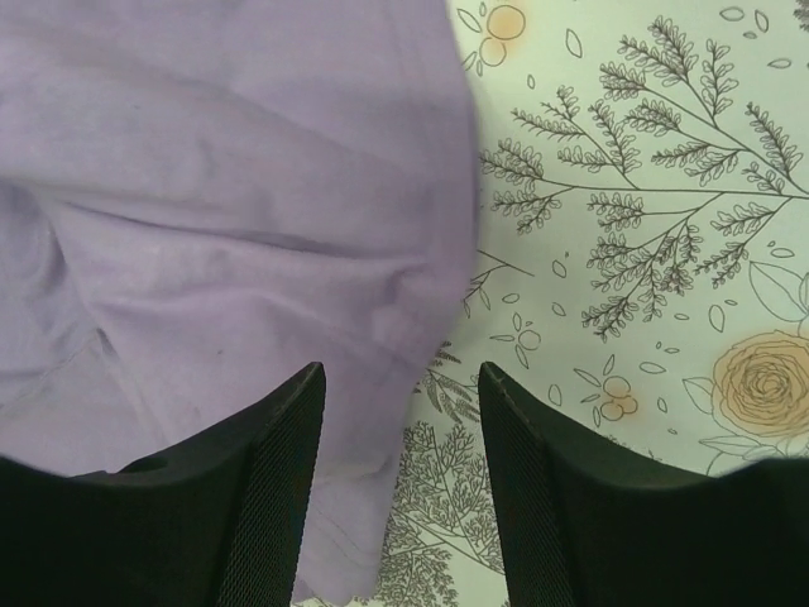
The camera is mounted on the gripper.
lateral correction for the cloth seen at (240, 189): left 0.066 m
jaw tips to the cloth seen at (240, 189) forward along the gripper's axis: 0.086 m
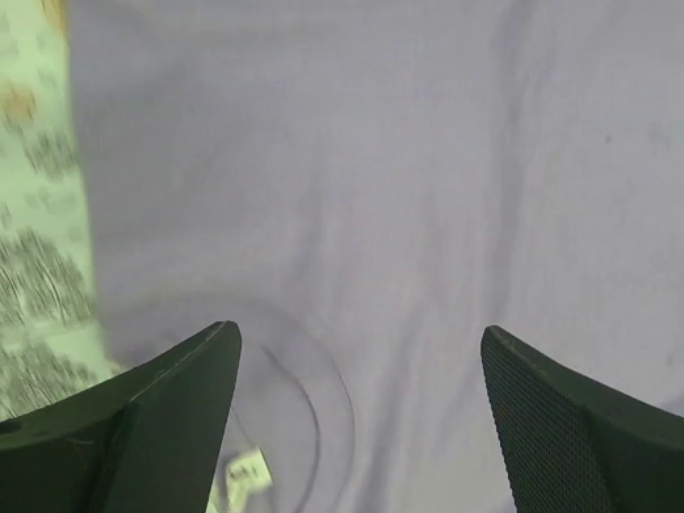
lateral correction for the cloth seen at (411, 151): right 0.025 m
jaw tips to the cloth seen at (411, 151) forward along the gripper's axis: 0.121 m
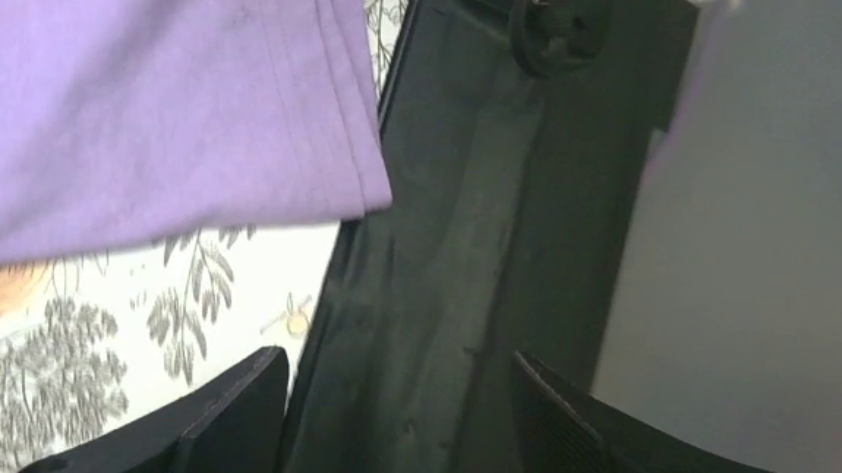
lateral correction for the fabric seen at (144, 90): left 0.087 m
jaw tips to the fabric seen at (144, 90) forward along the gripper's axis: 0.097 m
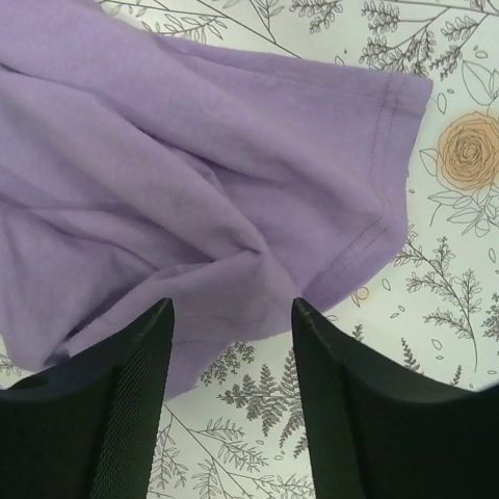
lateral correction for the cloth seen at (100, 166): left 0.056 m
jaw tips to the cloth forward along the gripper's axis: 0.057 m
